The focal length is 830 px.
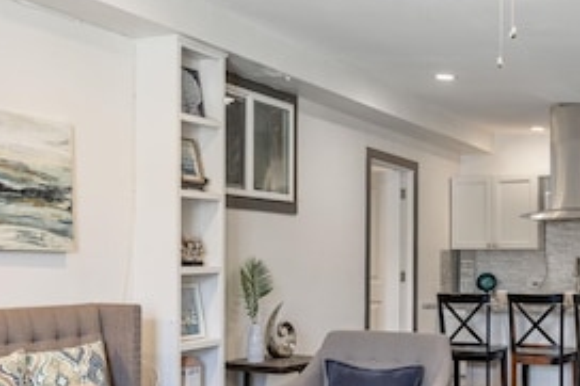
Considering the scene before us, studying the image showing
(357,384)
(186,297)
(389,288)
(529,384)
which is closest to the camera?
(357,384)

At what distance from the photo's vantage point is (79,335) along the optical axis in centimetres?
361

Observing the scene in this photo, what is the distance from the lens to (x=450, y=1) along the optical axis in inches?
163

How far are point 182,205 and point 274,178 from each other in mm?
982

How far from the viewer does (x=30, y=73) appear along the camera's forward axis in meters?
3.85

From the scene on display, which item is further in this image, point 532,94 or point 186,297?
point 532,94

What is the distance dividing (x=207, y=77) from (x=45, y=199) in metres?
1.24

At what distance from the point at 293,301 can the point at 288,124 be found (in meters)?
1.21

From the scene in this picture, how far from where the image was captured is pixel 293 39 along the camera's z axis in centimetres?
501

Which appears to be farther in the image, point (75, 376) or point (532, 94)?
point (532, 94)

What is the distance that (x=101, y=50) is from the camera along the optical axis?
4210 mm

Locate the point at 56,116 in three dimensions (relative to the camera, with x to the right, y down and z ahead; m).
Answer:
(-1.07, -0.35, 3.95)

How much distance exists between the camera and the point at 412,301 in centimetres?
745

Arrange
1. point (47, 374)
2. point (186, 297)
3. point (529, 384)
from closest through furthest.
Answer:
point (47, 374), point (186, 297), point (529, 384)

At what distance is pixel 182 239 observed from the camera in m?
4.47

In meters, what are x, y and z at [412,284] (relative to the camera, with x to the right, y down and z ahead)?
(1.12, 0.84, 7.46)

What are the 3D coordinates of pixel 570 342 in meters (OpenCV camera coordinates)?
(2.10, 1.12, 6.03)

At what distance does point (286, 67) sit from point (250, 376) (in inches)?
74.0

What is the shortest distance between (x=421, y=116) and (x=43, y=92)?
11.8 feet

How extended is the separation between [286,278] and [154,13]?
2.24 meters

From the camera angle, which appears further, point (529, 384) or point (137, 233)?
point (529, 384)

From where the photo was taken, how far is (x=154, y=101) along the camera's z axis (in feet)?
14.1

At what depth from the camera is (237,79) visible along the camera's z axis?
198 inches
